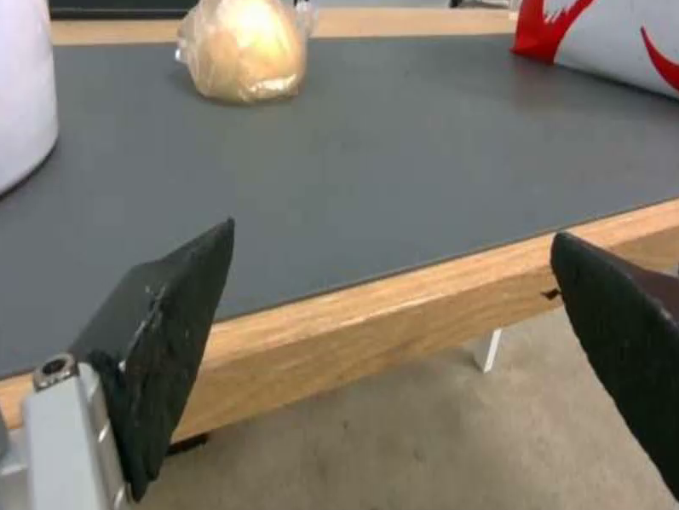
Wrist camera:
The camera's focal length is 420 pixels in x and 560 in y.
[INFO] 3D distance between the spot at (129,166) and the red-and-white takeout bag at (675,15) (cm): 42.1
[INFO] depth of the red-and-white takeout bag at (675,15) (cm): 32.7
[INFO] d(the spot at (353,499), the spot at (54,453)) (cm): 96.5
